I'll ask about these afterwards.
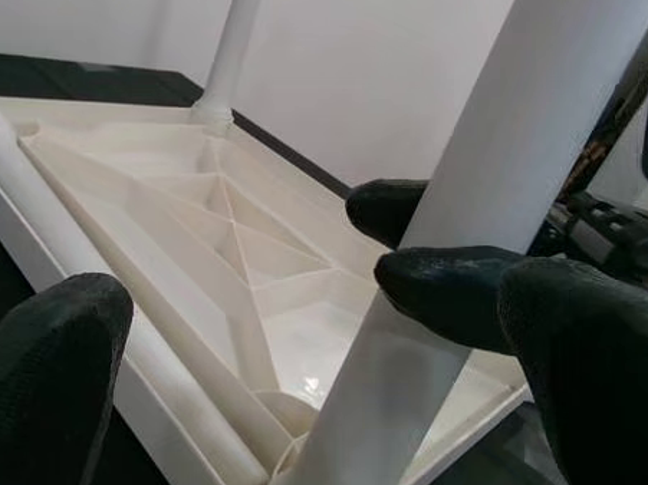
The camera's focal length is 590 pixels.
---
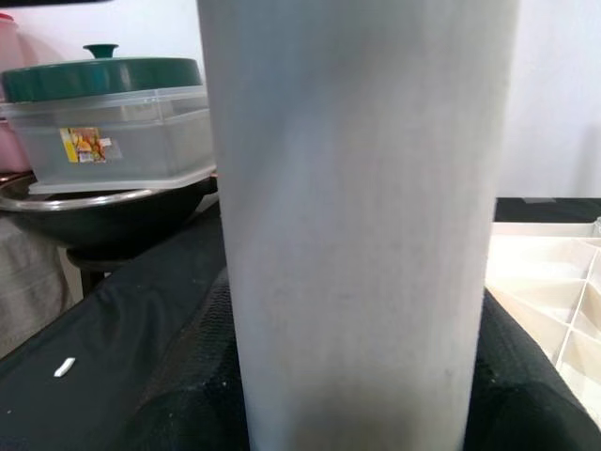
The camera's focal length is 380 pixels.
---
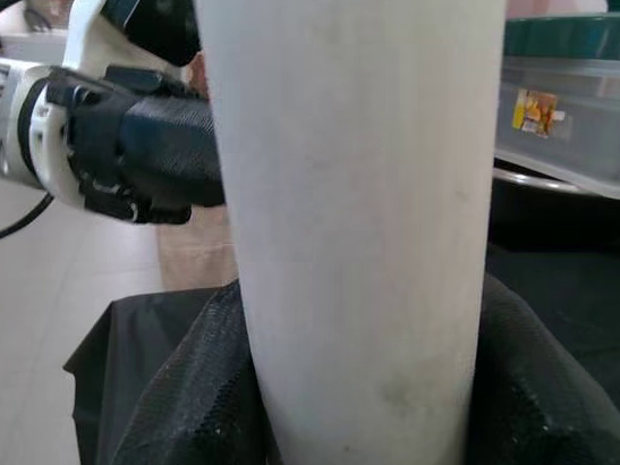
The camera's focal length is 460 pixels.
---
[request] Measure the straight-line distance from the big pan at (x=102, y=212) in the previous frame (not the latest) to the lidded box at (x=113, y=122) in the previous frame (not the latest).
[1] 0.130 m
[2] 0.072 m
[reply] [1] 0.130 m
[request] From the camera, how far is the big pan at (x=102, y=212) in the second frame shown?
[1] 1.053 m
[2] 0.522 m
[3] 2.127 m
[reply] [2] 0.522 m
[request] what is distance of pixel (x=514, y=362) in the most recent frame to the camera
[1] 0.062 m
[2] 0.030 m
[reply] [1] 0.062 m
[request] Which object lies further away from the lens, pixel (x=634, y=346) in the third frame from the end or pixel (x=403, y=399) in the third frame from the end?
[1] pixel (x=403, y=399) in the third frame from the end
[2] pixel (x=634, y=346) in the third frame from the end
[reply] [1] pixel (x=403, y=399) in the third frame from the end
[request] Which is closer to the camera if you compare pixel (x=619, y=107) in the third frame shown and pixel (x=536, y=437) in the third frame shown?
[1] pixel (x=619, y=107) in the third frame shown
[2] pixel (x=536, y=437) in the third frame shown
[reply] [2] pixel (x=536, y=437) in the third frame shown
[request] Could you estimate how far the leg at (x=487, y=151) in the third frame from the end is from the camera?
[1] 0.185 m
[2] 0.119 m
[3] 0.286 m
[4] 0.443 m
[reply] [1] 0.185 m
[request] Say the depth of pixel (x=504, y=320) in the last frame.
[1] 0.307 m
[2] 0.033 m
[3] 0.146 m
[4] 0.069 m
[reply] [4] 0.069 m
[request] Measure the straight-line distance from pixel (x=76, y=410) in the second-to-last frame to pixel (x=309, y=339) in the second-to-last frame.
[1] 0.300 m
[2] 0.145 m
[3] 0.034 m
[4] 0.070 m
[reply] [1] 0.300 m
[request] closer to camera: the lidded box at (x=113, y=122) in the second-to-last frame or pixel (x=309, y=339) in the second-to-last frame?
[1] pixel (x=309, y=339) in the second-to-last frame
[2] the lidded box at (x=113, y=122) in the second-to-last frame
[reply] [1] pixel (x=309, y=339) in the second-to-last frame
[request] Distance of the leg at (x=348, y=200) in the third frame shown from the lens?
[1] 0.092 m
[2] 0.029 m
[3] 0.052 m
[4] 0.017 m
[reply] [3] 0.052 m
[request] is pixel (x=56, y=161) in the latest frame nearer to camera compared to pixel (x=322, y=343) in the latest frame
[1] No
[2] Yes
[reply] [1] No
